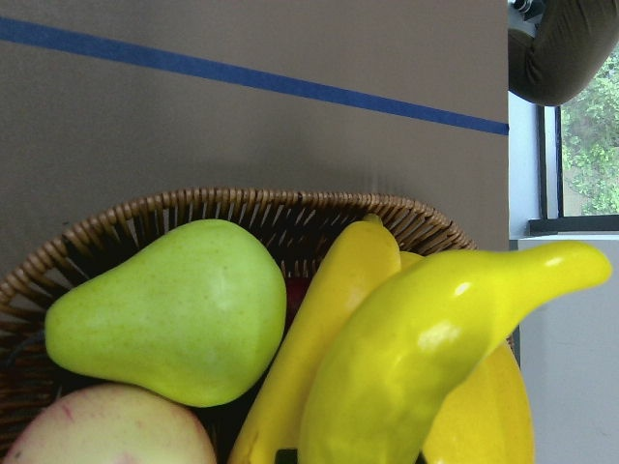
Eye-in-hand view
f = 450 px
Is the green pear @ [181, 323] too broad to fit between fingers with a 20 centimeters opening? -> Nope.
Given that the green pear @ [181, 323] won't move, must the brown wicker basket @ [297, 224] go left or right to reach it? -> Left.
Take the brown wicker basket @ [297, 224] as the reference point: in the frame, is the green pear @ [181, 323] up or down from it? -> Down.
